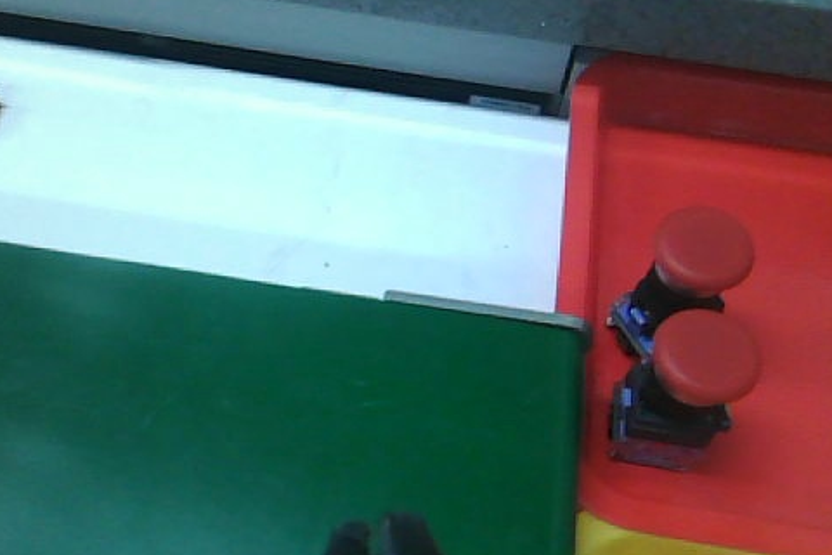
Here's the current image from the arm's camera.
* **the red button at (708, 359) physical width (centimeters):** 3.7
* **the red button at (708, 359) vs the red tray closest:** red button
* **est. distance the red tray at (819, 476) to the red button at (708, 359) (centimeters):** 10.4
